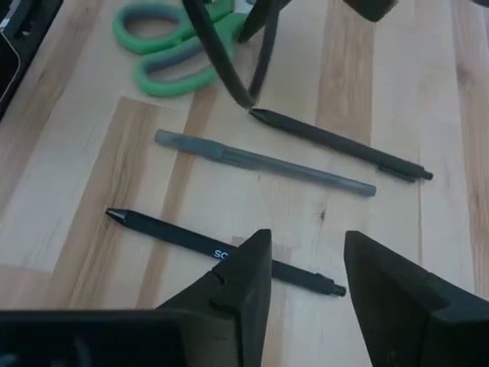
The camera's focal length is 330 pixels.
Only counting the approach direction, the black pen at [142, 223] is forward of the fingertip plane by 66 mm.
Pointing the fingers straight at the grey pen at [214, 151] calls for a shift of 51 mm to the left and 2 mm up.
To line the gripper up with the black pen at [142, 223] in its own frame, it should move 86 mm to the left and 28 mm down.
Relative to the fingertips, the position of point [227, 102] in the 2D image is higher.
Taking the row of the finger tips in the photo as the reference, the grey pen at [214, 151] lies above it.
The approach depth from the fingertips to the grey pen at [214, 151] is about 109 mm.
